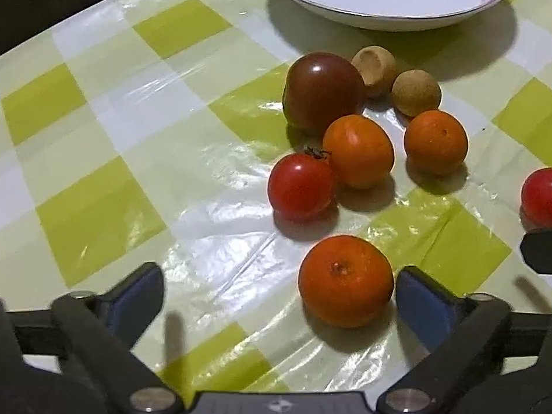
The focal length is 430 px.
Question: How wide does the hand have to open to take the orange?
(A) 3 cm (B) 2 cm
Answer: (A) 3 cm

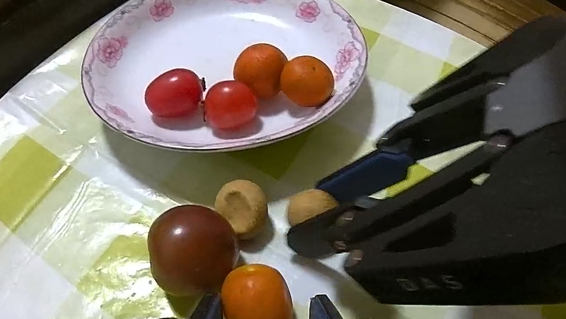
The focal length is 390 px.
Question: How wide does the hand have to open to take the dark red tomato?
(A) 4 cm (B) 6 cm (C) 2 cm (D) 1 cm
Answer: (A) 4 cm

